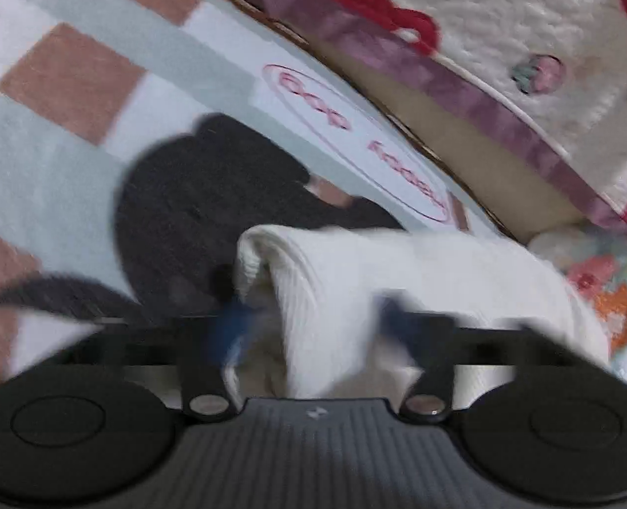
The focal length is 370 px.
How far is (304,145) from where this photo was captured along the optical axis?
278 millimetres

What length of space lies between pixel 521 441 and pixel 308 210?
0.212 m

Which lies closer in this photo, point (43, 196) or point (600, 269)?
point (43, 196)

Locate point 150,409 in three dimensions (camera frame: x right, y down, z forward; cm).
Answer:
(-3.0, 3.0, 6.0)

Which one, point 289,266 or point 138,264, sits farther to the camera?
point 138,264

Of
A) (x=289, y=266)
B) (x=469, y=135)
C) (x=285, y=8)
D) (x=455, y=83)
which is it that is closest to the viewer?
(x=289, y=266)

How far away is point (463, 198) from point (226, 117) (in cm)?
38.4

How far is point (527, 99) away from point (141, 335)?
487 mm

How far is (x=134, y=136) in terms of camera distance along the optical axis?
173 mm

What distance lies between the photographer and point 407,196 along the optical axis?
367 millimetres

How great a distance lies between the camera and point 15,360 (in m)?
0.099

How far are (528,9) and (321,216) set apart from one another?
1.092 ft

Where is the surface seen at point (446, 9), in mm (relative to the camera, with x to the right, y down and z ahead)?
(141, -251, 304)

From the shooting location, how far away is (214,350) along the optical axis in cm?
8.0

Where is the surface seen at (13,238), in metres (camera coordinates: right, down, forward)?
(-0.122, -0.002, 0.113)

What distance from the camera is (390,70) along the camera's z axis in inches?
14.61

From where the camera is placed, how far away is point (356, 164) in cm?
32.1

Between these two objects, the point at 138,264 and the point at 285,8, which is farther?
the point at 285,8

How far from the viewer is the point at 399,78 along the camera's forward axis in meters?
0.378

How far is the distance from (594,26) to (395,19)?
26.3cm

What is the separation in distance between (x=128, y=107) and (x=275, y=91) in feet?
0.456

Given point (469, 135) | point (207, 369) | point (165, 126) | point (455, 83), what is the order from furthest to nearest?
1. point (469, 135)
2. point (455, 83)
3. point (165, 126)
4. point (207, 369)

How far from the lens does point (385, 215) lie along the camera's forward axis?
1.045 feet
